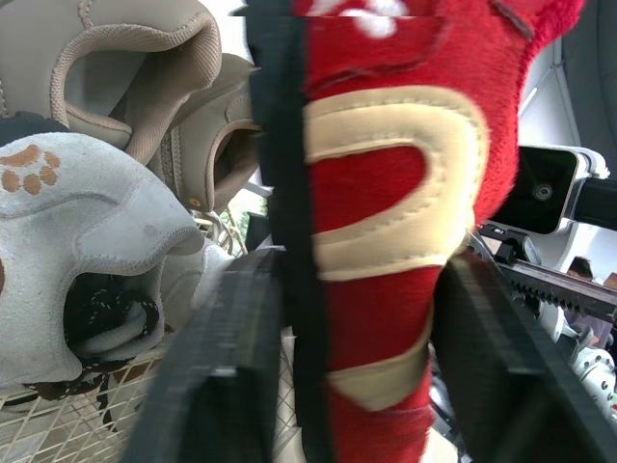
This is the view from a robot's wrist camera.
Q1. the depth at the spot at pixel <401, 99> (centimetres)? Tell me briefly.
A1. Maybe 6.6 cm.

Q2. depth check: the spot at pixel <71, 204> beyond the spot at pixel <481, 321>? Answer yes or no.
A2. yes

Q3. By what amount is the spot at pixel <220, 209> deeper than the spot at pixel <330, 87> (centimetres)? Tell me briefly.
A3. Roughly 23.5 cm farther from the camera.

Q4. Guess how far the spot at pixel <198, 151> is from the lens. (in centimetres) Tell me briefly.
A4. It's 24.0 cm away.

